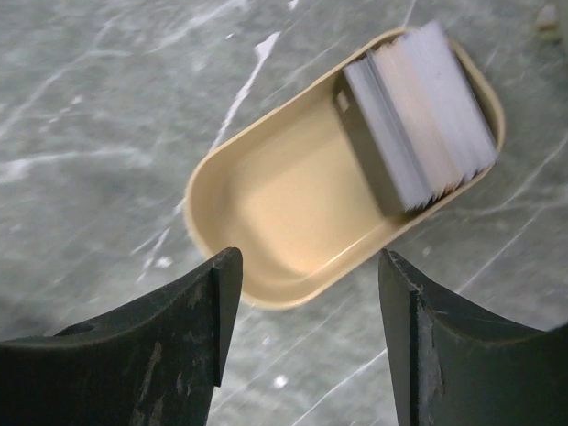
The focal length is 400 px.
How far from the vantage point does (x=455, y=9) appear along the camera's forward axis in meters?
0.27

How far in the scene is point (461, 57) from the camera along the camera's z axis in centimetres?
22.2

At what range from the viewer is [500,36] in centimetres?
26.1

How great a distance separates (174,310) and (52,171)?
246 mm

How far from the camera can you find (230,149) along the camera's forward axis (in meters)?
0.26

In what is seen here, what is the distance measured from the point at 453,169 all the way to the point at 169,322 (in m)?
0.17

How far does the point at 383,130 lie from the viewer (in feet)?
0.69

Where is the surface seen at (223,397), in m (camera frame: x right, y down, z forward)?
(-0.040, 0.124, 0.272)

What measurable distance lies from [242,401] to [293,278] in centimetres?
8.9

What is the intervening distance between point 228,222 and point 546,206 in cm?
21.7

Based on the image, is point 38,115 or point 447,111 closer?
point 447,111

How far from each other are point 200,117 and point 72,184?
0.325 feet

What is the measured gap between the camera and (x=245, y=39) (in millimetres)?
280

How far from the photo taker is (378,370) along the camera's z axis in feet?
0.86

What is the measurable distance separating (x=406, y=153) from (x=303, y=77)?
10.3cm

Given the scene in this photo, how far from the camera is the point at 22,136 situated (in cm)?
29.3

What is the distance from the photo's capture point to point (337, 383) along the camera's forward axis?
26.5 cm

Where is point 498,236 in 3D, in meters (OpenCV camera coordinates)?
(0.146, 0.016, 0.257)

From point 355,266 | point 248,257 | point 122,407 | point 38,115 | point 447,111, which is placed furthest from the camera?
point 38,115

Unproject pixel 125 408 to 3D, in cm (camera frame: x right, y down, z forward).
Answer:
(-2.6, 3.2, 6.8)

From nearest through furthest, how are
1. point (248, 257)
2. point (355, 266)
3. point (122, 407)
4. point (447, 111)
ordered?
point (122, 407)
point (447, 111)
point (355, 266)
point (248, 257)

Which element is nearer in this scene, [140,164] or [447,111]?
[447,111]

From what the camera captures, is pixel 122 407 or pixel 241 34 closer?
pixel 122 407
